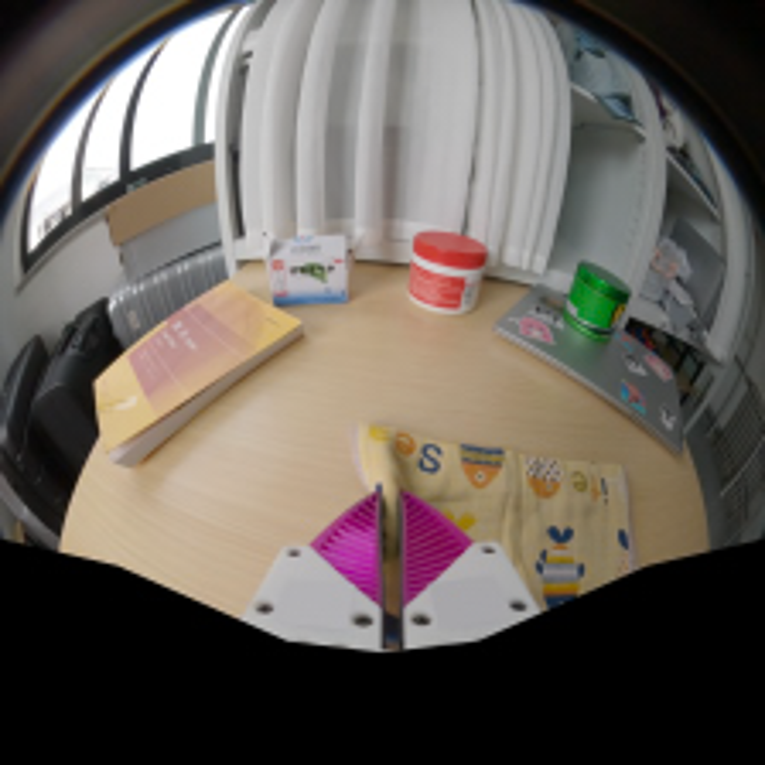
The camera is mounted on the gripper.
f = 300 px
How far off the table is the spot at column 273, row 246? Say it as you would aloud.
eight centimetres

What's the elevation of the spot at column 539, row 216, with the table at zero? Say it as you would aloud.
fourteen centimetres

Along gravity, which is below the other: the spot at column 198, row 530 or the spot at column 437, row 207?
the spot at column 198, row 530

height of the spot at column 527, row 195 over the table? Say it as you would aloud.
seventeen centimetres

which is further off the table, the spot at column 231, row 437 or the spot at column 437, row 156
the spot at column 437, row 156

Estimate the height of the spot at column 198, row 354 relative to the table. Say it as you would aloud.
two centimetres

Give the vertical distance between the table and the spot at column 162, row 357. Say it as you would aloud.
two centimetres

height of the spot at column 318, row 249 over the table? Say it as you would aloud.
seven centimetres

